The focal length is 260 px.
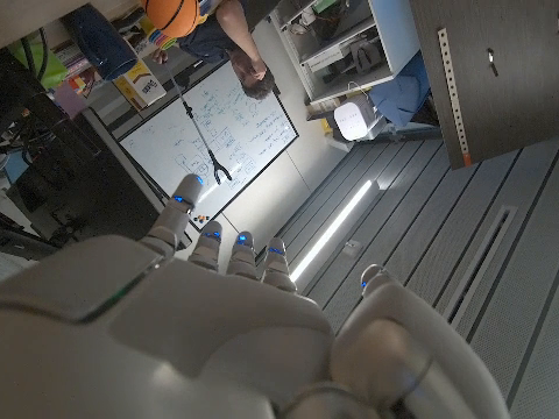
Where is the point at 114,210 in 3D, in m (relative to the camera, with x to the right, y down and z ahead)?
(-0.427, 0.003, 0.709)

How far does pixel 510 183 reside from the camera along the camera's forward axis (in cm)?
147.3

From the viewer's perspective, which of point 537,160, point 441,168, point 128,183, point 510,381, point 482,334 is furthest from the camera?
point 441,168

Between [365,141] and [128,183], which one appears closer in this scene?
[128,183]

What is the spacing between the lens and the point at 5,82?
431mm

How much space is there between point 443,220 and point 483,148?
20.51 inches

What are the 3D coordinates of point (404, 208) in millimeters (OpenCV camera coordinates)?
(921, -3, 1823)

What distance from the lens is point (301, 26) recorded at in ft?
6.752

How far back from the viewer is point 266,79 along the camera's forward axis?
1.468m

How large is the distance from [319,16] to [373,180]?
1170 mm

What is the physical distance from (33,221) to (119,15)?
662 millimetres

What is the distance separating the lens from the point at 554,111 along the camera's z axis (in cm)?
128.1

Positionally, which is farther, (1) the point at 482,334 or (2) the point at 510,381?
(1) the point at 482,334

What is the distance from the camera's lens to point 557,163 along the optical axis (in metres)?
1.391

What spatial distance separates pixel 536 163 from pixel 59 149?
224.5 cm

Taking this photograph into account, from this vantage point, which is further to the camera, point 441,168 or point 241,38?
point 441,168

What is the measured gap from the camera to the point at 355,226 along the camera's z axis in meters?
2.006

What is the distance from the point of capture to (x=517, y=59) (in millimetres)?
1241

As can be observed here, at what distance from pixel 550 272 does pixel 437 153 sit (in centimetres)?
117.7

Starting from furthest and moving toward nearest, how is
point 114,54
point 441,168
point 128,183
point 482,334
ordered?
point 441,168, point 482,334, point 128,183, point 114,54

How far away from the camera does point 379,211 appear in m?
1.957

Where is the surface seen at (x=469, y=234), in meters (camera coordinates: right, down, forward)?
(1.104, 0.134, 1.411)

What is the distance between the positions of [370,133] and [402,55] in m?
0.706
